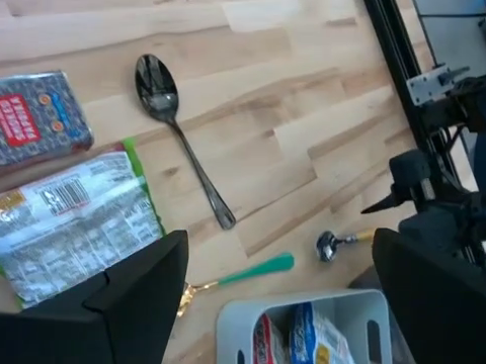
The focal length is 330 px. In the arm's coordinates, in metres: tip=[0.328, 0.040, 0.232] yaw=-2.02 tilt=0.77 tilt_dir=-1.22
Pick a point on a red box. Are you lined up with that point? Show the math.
Red box: pixel (15, 121)
Spot straight below the gripper: (129, 242)
Gap right in the picture ≈ -0.090 m
Gap up in the picture ≈ 0.089 m
Picture right, in the arm's axes = (cos(yaw), sin(yaw)) = (cos(-2.02), sin(-2.02)) = (-0.434, -0.901)
Picture up, in the arm's axes = (-sin(yaw), cos(yaw)) = (0.901, -0.434)
Move = gap right * picture right + gap up * picture up = -0.090 * (-0.434, -0.901) + 0.089 * (0.901, -0.434) = (0.119, 0.042) m
Goal = tip + move = (0.328, 0.040) + (0.119, 0.042) = (0.447, 0.082) m
Length of the move = sqrt(0.119^2 + 0.042^2) = 0.126 m
Lined up (within 0.02 m)? 0.126 >= 0.02, so no
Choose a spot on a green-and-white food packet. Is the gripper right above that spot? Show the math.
Green-and-white food packet: pixel (62, 227)
Spot straight below the gripper: (129, 242)
Gap right in the picture ≈ -0.053 m
Gap up in the picture ≈ 0.010 m
Picture right, in the arm's axes = (cos(yaw), sin(yaw)) = (cos(-2.02), sin(-2.02)) = (-0.434, -0.901)
Picture up, in the arm's axes = (-sin(yaw), cos(yaw)) = (0.901, -0.434)
Move = gap right * picture right + gap up * picture up = -0.053 * (-0.434, -0.901) + 0.010 * (0.901, -0.434) = (0.032, 0.043) m
Goal = tip + move = (0.328, 0.040) + (0.032, 0.043) = (0.360, 0.083) m
Length of the move = sqrt(0.032^2 + 0.043^2) = 0.054 m
Lined up (within 0.02 m)? 0.054 >= 0.02, so no
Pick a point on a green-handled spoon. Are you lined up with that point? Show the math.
Green-handled spoon: pixel (254, 272)
Spot straight below the gripper: (129, 242)
Gap right in the picture ≈ 0.152 m
Gap up in the picture ≈ -0.035 m
Picture right, in the arm's axes = (cos(yaw), sin(yaw)) = (cos(-2.02), sin(-2.02)) = (-0.434, -0.901)
Picture up, in the arm's axes = (-sin(yaw), cos(yaw)) = (0.901, -0.434)
Move = gap right * picture right + gap up * picture up = 0.152 * (-0.434, -0.901) + (-0.035) * (0.901, -0.434) = (-0.098, -0.122) m
Goal = tip + move = (0.328, 0.040) + (-0.098, -0.122) = (0.230, -0.082) m
Length of the move = sqrt((-0.098)^2 + (-0.122)^2) = 0.156 m
Lined up (within 0.02 m)? 0.156 >= 0.02, so no
